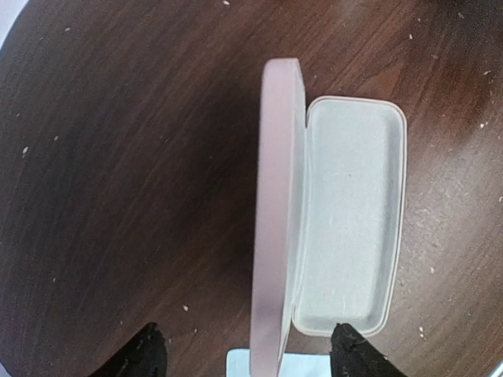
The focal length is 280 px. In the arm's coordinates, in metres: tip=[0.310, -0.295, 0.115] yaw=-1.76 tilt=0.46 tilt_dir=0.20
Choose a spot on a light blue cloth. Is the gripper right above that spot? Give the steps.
Light blue cloth: pixel (301, 369)
Spot straight below the gripper: (257, 315)
Error right in the picture ≈ 0.025 m
Error up in the picture ≈ -0.088 m
Picture right, in the arm's axes = (cos(yaw), sin(yaw)) = (cos(-1.76), sin(-1.76)) = (-0.188, -0.982)
Picture up, in the arm's axes = (-sin(yaw), cos(yaw)) = (0.982, -0.188)
Move = error right * picture right + error up * picture up = 0.025 * (-0.188, -0.982) + (-0.088) * (0.982, -0.188) = (-0.091, -0.008) m
New position = tip + move = (0.310, -0.295) + (-0.091, -0.008) = (0.219, -0.303) m
Length of the move = sqrt((-0.091)^2 + (-0.008)^2) = 0.091 m
Lined up (within 0.02 m)? 0.091 >= 0.02, so no
